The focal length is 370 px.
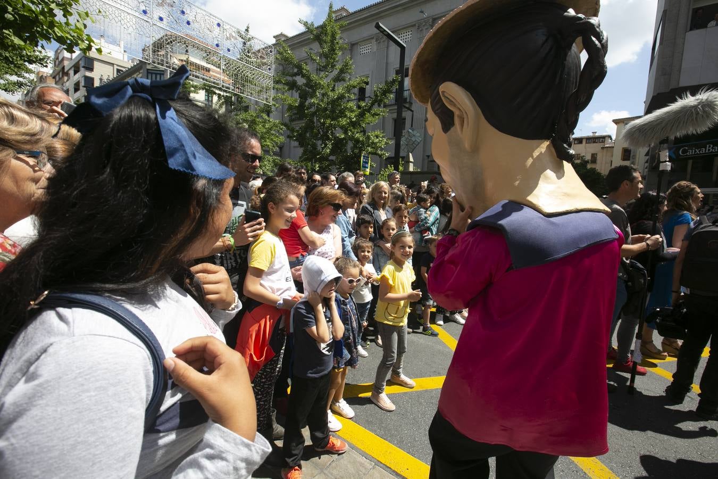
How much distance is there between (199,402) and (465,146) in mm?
1181

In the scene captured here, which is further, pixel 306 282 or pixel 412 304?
pixel 412 304

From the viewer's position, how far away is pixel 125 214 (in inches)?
28.3

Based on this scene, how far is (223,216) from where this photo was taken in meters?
0.94

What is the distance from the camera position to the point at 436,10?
20.9 m

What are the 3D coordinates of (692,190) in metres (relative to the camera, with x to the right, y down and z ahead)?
(4.25, -0.63, 4.70)

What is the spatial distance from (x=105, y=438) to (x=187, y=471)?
26cm

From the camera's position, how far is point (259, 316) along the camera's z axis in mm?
2553

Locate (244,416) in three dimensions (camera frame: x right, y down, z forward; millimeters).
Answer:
(-249, 386, 805)

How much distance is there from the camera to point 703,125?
2189mm

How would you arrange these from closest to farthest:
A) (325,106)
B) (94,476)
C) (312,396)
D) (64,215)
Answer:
(94,476)
(64,215)
(312,396)
(325,106)

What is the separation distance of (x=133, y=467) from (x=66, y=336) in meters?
0.25

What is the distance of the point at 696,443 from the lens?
9.66 feet

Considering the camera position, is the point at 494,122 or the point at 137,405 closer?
the point at 137,405

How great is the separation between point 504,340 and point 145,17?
350 inches

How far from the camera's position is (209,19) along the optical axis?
31.9ft

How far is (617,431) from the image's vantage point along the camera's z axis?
3037 mm

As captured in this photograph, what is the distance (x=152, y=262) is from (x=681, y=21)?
20998 mm

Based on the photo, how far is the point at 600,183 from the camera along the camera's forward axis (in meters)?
32.1

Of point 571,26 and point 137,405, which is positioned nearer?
point 137,405

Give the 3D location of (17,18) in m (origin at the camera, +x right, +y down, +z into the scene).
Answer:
(-3.88, -2.51, 4.19)

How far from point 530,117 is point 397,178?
6.89 meters

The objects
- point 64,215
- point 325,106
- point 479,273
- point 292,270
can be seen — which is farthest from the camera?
point 325,106
